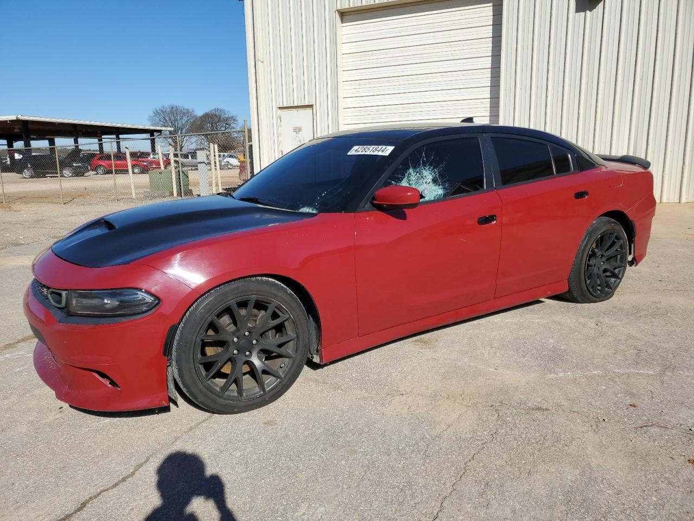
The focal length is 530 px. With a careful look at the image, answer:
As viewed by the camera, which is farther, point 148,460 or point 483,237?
point 483,237

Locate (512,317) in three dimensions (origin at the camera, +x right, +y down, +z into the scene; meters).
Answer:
(1.36, 0.47, 4.34)

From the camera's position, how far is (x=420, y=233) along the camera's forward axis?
130 inches

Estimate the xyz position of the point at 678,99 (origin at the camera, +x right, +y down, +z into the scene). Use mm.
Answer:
(5823, -2828, 9273)

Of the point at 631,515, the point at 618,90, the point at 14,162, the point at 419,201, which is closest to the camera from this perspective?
the point at 631,515

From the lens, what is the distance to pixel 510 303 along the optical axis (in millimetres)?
3953

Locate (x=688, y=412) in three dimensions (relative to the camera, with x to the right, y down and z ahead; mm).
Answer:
(1802, 803, 2783)

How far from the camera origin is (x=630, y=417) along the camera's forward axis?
9.05 ft

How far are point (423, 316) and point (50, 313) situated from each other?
2163 mm

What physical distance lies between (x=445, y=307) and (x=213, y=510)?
1.99 meters

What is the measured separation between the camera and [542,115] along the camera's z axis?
32.9 feet

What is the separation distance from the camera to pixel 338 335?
124 inches

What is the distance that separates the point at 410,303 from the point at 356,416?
853 mm

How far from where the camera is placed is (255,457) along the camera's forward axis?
2494mm

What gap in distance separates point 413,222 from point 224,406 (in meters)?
1.55

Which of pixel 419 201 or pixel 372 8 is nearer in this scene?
pixel 419 201

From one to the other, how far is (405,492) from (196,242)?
1581 millimetres

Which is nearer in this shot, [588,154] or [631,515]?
[631,515]

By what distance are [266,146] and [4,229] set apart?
5812 mm

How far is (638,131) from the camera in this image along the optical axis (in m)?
9.55

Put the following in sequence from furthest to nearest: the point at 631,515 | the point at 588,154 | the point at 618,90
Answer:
1. the point at 618,90
2. the point at 588,154
3. the point at 631,515

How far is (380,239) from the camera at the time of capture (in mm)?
3162

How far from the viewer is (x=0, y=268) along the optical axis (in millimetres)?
6832
